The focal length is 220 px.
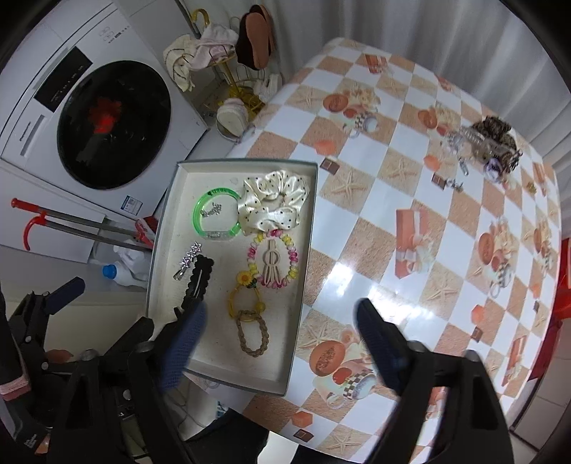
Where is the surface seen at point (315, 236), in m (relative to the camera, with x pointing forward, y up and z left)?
(0.280, 0.009, -0.045)

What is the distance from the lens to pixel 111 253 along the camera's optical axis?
75.0 cm

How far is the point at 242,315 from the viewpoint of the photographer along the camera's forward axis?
0.266 meters

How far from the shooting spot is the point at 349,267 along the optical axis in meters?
0.266

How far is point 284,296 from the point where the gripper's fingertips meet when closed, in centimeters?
14.0

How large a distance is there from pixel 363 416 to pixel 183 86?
3.487 feet

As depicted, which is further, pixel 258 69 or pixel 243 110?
pixel 243 110

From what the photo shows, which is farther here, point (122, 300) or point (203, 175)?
point (122, 300)

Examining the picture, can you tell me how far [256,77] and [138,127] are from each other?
608mm

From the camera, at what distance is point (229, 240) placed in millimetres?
289

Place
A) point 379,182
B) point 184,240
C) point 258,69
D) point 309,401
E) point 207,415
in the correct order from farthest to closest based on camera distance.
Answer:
point 207,415 → point 258,69 → point 184,240 → point 379,182 → point 309,401

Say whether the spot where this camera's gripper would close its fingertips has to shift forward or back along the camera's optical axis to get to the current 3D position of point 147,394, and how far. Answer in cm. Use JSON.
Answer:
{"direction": "back", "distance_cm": 8.2}

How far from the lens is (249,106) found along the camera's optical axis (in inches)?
34.47

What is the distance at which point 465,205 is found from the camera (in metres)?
0.250

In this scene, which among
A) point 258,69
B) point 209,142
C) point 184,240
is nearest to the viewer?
point 184,240

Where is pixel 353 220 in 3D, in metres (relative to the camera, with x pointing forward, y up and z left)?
(0.276, 0.031, -0.097)

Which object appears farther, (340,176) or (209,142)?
(209,142)

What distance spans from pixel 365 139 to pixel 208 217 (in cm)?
26.6

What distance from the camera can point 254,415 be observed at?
24.4cm

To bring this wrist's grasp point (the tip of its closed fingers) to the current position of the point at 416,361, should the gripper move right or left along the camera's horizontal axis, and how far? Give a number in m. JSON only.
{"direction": "right", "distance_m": 0.050}

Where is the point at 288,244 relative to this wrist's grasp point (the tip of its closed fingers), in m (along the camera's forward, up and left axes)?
(0.143, 0.035, -0.009)

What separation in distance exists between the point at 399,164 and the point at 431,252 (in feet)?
0.453

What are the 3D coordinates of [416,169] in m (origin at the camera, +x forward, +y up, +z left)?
(0.274, 0.113, -0.208)

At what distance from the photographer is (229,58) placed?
1.779ft

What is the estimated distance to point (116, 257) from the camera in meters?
0.754

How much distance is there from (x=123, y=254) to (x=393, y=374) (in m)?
0.950

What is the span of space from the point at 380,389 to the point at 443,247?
0.704 ft
